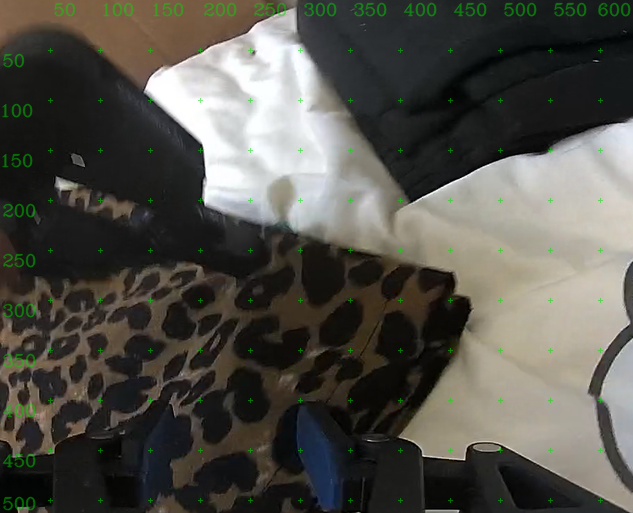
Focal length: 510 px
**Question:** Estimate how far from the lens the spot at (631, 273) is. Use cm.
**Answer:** Approximately 14.4 centimetres.

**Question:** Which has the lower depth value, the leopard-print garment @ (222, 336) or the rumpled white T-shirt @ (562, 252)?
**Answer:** The rumpled white T-shirt.

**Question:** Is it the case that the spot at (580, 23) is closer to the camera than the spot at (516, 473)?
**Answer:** Nope.

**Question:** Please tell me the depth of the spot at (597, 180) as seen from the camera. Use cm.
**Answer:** Approximately 18.3 centimetres.

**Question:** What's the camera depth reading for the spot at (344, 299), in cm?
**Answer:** Approximately 18.8 centimetres.

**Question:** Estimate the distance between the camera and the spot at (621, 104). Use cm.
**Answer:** Approximately 18.5 centimetres.

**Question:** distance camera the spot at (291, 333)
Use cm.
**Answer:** Approximately 19.4 centimetres.

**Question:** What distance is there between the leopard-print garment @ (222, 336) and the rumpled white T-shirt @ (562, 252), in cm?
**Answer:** Approximately 14.0 centimetres.

